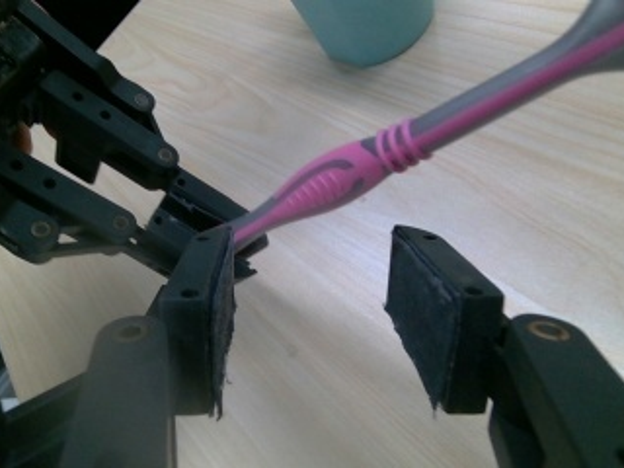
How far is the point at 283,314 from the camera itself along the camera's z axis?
0.215 m

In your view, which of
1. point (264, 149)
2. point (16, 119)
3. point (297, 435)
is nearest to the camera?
point (16, 119)

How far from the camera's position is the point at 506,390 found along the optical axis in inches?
2.86

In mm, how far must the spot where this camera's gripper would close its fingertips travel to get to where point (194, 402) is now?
50

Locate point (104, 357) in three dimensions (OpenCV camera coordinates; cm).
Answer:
(-3.1, 1.9, 6.1)

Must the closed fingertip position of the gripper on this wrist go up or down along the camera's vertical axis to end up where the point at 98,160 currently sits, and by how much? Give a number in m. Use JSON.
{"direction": "up", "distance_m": 0.034}

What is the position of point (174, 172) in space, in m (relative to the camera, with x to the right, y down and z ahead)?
(-0.050, -0.022, 0.150)

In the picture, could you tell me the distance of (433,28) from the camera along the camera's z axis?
0.846 ft

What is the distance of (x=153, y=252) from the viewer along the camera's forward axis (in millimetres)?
137

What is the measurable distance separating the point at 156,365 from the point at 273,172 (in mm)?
208

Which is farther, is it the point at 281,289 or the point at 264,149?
the point at 264,149

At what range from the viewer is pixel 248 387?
205 mm

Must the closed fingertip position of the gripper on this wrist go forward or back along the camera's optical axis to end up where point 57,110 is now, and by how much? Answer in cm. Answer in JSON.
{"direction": "forward", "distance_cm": 2.3}

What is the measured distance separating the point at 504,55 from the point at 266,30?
177 mm

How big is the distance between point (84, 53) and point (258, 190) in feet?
0.434

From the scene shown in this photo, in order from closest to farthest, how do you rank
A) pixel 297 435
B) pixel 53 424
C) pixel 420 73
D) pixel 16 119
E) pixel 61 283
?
1. pixel 53 424
2. pixel 16 119
3. pixel 297 435
4. pixel 420 73
5. pixel 61 283

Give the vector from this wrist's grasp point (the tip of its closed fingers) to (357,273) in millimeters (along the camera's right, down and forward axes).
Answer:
(23, 13, 96)

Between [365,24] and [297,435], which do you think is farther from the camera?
[365,24]

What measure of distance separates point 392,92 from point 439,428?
0.176 metres

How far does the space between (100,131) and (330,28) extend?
0.519ft

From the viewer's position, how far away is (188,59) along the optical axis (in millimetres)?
356

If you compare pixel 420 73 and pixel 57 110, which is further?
pixel 420 73

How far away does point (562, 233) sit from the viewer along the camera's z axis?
183mm

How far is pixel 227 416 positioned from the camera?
0.202 meters

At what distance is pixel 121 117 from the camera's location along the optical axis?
0.465ft

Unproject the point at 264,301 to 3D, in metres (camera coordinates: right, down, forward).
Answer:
(-0.026, 0.035, 0.222)
